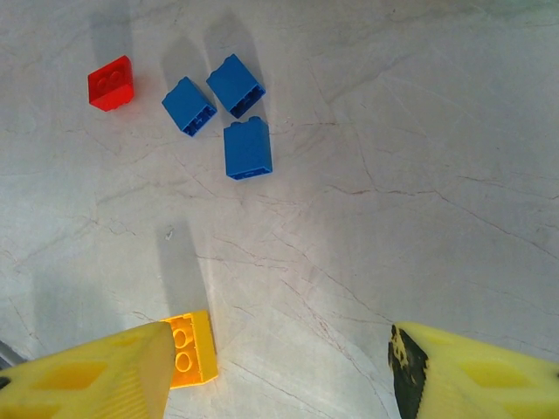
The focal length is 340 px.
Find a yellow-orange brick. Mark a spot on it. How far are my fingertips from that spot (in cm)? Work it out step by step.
Where the fingertips would meet: pixel (280, 340), depth ≈ 9.3 cm
Yellow-orange brick: pixel (191, 350), depth ≈ 23.9 cm
Forward = object depth - fingertip depth = 23.9 - 9.3 = 14.6 cm
Right of the fingertips ≈ -6.0 cm
Down from the fingertips ≈ 6.3 cm
Total distance = √(forward² + right² + down²) = √(14.6² + (-6.0)² + 6.3²) = 17.0 cm
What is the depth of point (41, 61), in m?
0.40
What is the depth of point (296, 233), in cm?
24.3
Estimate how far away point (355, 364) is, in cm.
21.4
